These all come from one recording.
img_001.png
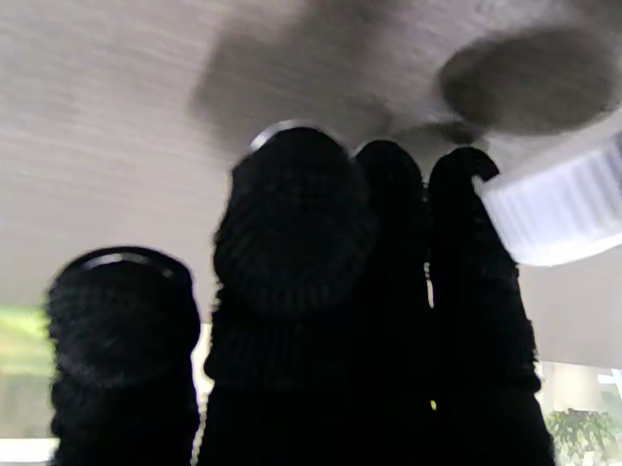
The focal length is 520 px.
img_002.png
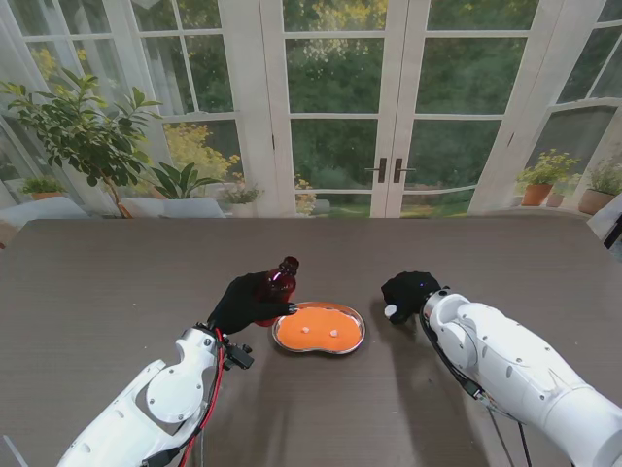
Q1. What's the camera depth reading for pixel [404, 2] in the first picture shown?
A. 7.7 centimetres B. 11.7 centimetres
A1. A. 7.7 centimetres

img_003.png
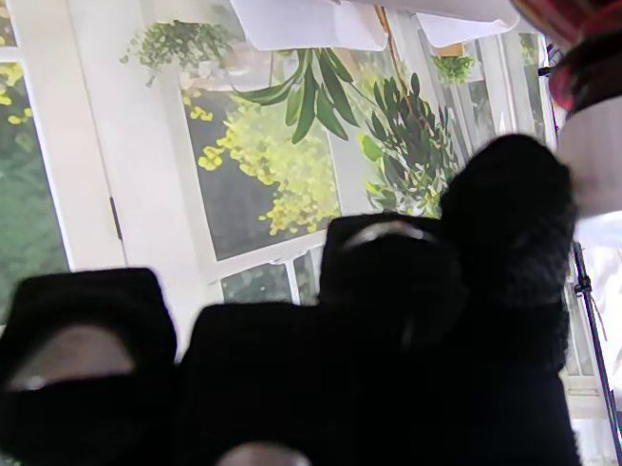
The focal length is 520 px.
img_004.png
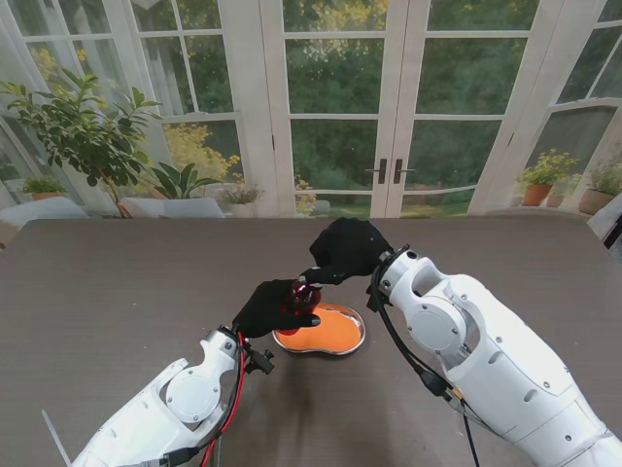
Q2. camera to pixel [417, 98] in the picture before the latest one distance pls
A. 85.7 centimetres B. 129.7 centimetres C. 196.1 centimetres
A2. A. 85.7 centimetres

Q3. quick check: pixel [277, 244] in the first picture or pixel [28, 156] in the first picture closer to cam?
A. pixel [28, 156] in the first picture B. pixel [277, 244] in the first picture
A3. B. pixel [277, 244] in the first picture

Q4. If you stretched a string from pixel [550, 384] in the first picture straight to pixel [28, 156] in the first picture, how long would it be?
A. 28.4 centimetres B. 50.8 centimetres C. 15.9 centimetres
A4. B. 50.8 centimetres

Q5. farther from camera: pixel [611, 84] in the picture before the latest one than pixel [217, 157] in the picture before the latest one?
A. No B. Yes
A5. A. No

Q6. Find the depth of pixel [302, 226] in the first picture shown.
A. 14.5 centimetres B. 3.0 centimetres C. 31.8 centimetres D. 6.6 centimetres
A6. D. 6.6 centimetres

